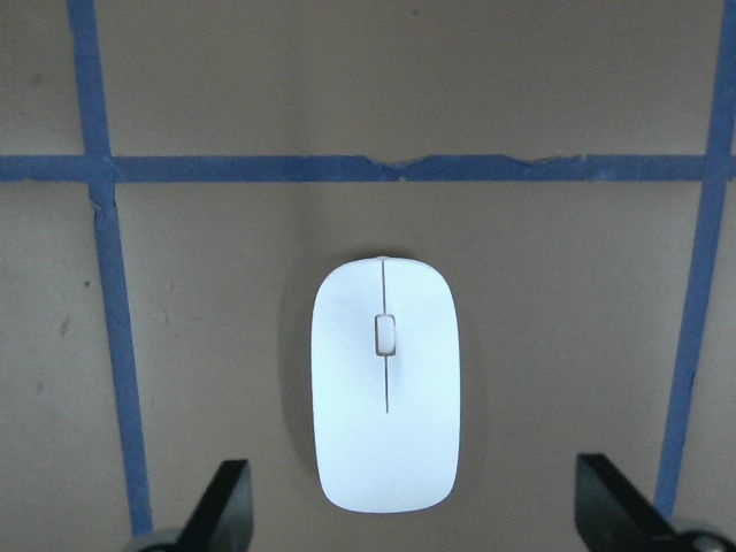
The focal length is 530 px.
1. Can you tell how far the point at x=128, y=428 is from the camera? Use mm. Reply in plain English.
Looks like 233 millimetres.
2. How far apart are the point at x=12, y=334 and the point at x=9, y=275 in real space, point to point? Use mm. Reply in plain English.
They're about 26 millimetres apart.
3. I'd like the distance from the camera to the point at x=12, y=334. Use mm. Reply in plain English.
It's 222 millimetres away.
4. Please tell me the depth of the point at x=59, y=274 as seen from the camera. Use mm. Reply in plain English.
216 millimetres from the camera.
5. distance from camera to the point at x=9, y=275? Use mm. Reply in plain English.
It's about 216 millimetres away.
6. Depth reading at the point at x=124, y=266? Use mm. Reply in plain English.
Roughly 216 millimetres from the viewpoint.
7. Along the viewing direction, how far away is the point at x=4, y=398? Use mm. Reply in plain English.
That's 229 millimetres.
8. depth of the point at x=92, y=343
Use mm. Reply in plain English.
Its depth is about 223 millimetres.
